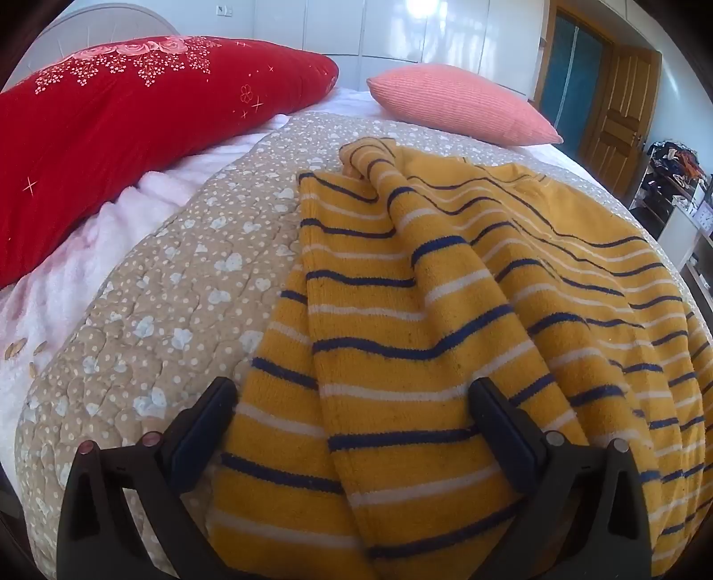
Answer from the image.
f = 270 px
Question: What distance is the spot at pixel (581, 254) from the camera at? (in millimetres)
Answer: Around 184 millimetres.

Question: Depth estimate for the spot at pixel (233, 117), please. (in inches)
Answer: That's 11.5 inches.

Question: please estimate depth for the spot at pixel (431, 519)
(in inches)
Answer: Maybe 2.5 inches.

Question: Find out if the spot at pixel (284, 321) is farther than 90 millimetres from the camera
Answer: yes

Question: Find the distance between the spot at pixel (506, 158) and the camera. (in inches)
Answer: Somewhere near 15.0 inches.

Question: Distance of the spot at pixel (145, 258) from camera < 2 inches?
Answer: no

